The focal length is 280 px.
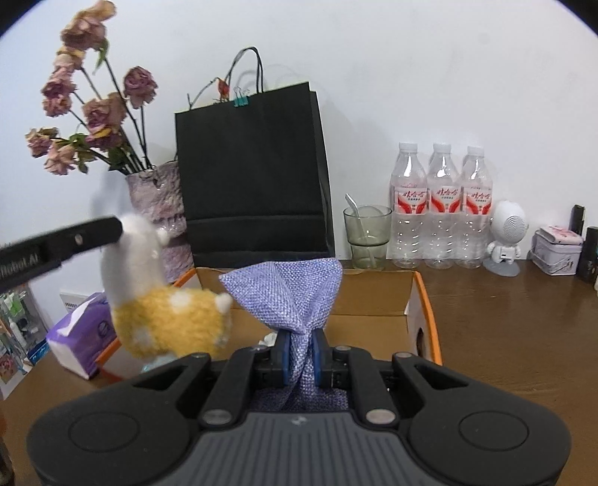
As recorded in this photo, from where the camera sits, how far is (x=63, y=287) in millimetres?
897

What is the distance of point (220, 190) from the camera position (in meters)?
0.437

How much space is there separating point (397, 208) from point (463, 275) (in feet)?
0.569

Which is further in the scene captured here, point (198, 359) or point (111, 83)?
point (111, 83)

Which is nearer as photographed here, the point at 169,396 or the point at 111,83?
the point at 169,396

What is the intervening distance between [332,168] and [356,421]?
1.607 ft

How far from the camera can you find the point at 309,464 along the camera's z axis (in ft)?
0.139

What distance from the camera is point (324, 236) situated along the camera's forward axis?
424mm

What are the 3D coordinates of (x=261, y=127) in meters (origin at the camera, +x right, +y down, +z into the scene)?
(-0.059, -0.216, 0.382)

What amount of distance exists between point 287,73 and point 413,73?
0.748 ft

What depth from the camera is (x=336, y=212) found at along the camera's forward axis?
0.525 meters

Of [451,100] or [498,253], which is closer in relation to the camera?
[451,100]

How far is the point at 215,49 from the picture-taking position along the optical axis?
411 mm

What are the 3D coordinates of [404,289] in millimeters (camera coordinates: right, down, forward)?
(135, 26, 344)

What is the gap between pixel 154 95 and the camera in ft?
1.163

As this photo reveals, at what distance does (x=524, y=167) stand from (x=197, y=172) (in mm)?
617

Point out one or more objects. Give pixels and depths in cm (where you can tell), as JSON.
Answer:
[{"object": "cardboard box", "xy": [421, 299], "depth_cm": 28.7}, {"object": "purple woven pouch", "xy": [288, 288]}, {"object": "purple tissue box", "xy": [80, 337], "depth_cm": 28.3}]

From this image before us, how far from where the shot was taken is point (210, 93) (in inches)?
17.63
